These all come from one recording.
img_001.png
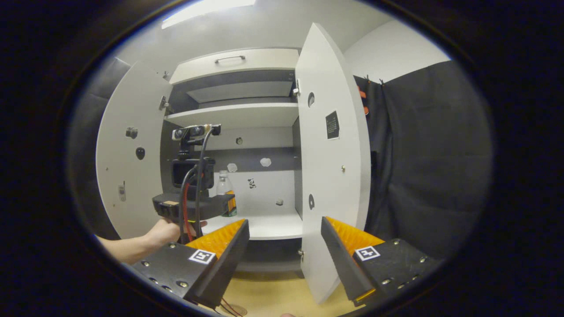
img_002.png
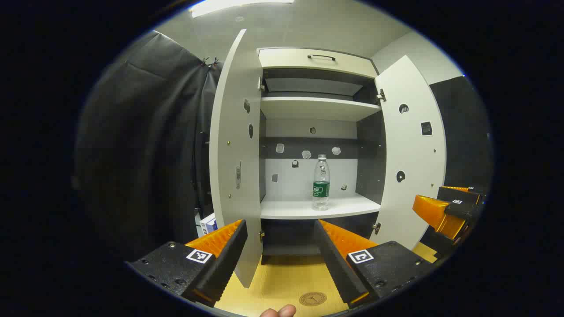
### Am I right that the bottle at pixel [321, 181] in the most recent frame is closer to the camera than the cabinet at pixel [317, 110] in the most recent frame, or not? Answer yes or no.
Yes

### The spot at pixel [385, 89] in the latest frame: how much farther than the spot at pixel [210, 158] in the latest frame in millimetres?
Approx. 171 mm

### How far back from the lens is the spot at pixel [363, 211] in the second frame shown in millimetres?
Approx. 411 mm

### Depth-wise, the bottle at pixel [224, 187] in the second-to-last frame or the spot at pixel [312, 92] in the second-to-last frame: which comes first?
The spot at pixel [312, 92] in the second-to-last frame

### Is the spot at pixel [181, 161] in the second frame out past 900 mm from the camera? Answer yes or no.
No

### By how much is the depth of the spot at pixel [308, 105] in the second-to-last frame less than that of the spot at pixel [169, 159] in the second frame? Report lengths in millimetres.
231 mm

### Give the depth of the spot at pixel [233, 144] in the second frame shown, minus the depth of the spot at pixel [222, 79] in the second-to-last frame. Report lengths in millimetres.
-195 mm

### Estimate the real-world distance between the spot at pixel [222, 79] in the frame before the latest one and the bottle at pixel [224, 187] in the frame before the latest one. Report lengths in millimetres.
Approx. 548 mm

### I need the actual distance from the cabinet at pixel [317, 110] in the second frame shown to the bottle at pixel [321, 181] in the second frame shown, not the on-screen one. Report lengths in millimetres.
Approx. 335 mm

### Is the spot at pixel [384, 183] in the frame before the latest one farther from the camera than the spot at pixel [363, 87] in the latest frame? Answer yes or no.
Yes

